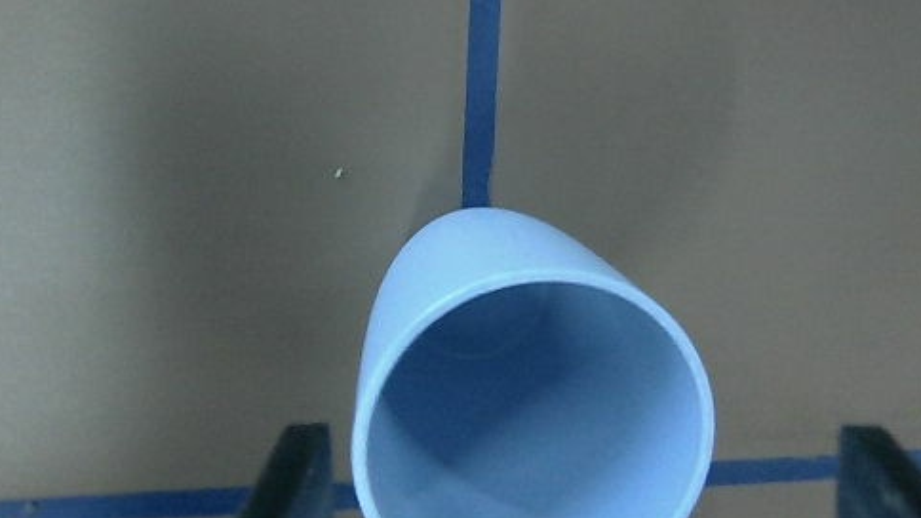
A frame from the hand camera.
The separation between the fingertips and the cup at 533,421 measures 107 millimetres.
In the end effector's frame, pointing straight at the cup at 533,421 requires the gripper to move down.
